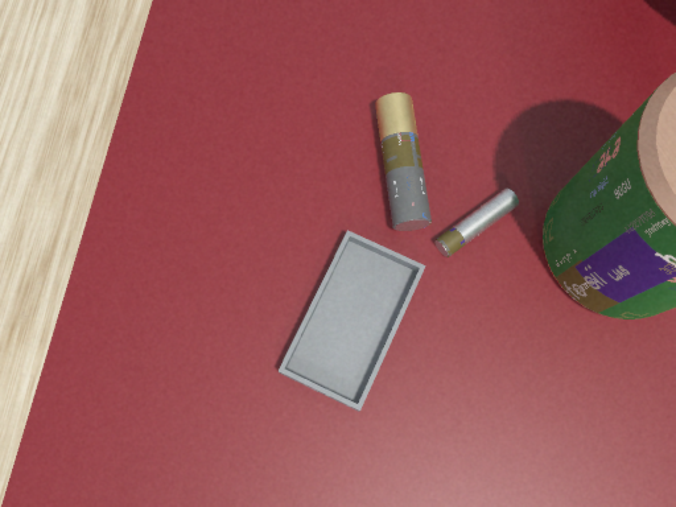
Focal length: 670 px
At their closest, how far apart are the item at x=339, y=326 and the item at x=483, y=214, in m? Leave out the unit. 0.013
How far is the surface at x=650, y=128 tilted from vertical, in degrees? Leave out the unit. 46
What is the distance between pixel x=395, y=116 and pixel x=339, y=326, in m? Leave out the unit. 0.103
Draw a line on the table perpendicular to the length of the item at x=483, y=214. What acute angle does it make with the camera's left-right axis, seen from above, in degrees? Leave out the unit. 50
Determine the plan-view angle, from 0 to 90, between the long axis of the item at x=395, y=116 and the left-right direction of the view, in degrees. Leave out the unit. 83
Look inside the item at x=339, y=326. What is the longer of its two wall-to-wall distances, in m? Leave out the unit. 0.068
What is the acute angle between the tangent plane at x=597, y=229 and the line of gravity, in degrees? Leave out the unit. 0
